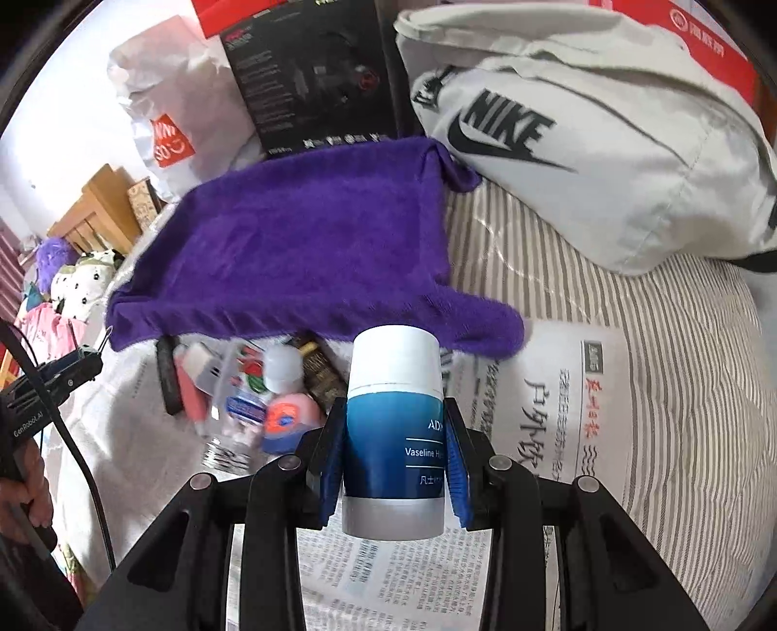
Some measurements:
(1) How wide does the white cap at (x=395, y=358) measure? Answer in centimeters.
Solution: I'd estimate 3.3 centimeters.
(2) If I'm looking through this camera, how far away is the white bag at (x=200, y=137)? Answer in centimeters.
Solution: I'd estimate 27.9 centimeters.
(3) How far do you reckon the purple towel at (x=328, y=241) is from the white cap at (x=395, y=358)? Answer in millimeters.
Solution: Around 172 millimeters, point to point.
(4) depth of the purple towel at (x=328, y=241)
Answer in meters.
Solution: Maybe 0.242 meters.
